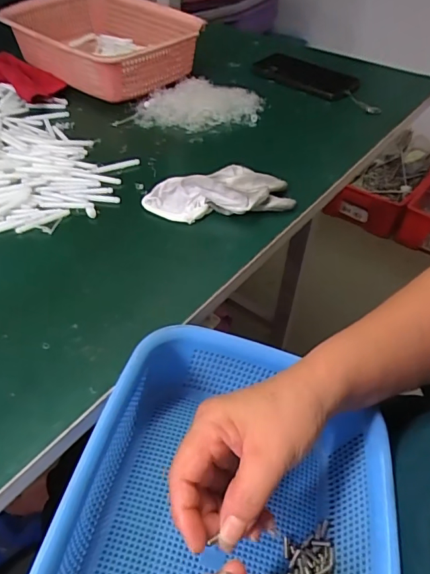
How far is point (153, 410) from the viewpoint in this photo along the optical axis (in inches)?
15.35

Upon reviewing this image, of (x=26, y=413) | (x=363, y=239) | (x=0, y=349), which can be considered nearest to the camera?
(x=26, y=413)

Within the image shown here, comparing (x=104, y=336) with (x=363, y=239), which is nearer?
(x=104, y=336)

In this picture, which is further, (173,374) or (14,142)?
(14,142)

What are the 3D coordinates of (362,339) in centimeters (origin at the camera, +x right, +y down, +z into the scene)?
(10.5, 3.8, 32.4)

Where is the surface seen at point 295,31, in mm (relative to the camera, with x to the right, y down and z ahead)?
(272, -868, 1589)

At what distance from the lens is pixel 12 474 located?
11.32 inches

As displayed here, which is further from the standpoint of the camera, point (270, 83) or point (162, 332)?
point (270, 83)

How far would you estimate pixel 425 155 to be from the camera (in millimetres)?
1607

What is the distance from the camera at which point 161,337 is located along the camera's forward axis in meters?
0.357

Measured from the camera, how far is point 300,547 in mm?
332

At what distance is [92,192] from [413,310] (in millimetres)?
352

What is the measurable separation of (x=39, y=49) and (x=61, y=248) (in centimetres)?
37.9

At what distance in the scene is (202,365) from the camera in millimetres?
389

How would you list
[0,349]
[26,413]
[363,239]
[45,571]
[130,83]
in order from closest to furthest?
[45,571] → [26,413] → [0,349] → [130,83] → [363,239]

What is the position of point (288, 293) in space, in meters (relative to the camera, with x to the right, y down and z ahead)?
(0.174, 0.017, 1.068)

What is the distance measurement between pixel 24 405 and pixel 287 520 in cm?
22.3

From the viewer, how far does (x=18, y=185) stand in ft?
1.654

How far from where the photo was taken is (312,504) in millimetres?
361

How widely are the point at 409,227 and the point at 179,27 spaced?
1.062 m

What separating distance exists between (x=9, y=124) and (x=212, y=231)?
13.60 inches

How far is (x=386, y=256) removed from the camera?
4.885ft

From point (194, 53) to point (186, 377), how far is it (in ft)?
1.678
